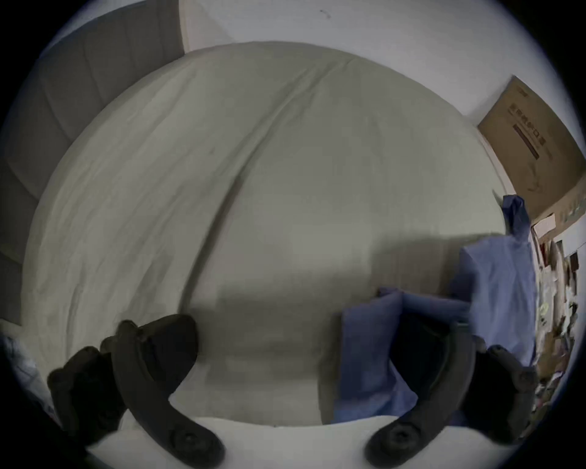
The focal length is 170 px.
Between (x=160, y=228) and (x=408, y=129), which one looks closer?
(x=160, y=228)

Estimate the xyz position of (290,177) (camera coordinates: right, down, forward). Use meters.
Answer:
(-0.002, -0.032, 0.093)

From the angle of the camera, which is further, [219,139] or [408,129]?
[408,129]

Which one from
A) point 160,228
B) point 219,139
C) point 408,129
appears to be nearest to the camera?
point 160,228

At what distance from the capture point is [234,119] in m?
0.111

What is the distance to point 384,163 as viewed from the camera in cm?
10.5

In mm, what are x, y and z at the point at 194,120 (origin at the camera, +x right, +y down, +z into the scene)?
(-83, -97, 110)

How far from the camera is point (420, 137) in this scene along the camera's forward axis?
0.427 ft

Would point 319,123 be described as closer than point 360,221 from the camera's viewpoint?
No

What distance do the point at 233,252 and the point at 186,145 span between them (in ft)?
0.285

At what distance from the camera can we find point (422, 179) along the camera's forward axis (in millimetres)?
105

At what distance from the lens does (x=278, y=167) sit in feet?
0.311

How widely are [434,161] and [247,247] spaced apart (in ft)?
0.580

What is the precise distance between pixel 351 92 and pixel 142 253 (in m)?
0.244

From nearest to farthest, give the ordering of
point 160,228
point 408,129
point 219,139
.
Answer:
1. point 160,228
2. point 219,139
3. point 408,129

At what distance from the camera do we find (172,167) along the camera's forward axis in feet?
0.298

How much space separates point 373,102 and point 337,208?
162mm

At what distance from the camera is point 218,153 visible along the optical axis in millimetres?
96

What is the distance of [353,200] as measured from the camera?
9.2 cm

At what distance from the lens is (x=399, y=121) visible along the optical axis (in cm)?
13.5

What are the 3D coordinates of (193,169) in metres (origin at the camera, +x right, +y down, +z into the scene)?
(-0.061, -0.040, 0.091)

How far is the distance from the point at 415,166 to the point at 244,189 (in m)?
0.130

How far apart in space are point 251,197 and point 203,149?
0.054 meters
